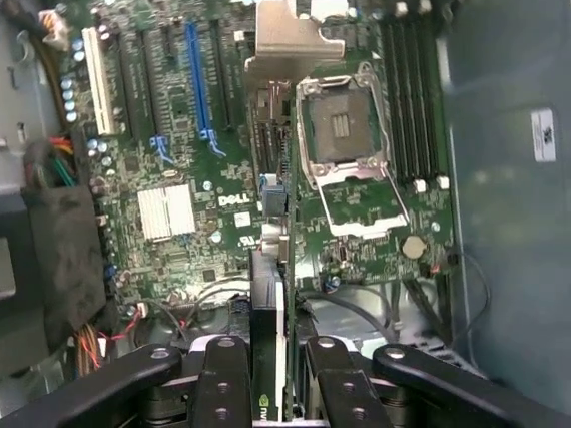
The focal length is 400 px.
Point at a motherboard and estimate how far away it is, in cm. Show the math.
Pixel: (184, 134)
Edges: (73, 141), (440, 102)
Apparent size = sqrt((440 - 73)^2 + (141 - 102)^2) = 369 px
Physical size: about 31.1 cm
Depth = focal length * physical size / apparent size = 400 * 31.1 / 369 = 33.7 cm
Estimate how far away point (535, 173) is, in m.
0.24
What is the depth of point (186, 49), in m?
0.33
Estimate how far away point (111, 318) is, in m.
0.33
